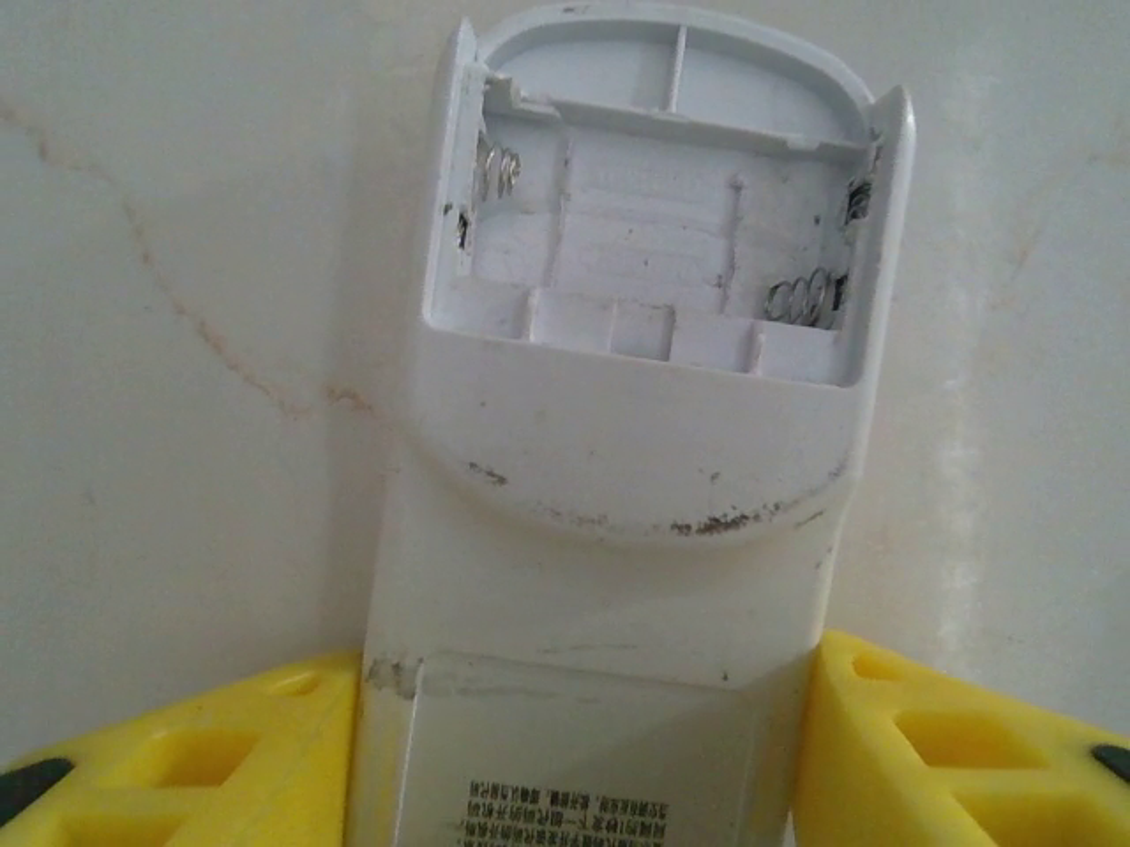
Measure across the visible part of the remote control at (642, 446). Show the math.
Real size ≈ 5.2 cm
Edges: (394, 406), (856, 481)
Apparent size = √((856 - 394)² + (481 - 406)²) = 468 px
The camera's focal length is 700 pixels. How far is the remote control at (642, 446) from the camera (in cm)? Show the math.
Distance from the camera = focal length × real size / apparent size = 700 × 5.2 / 468 = 7.8 cm
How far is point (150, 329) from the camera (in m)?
0.09
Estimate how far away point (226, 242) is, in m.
0.09
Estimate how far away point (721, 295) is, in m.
0.09
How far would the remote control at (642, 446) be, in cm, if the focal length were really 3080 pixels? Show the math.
Distance from the camera = focal length × real size / apparent size = 3080 × 5.2 / 468 = 34.2 cm
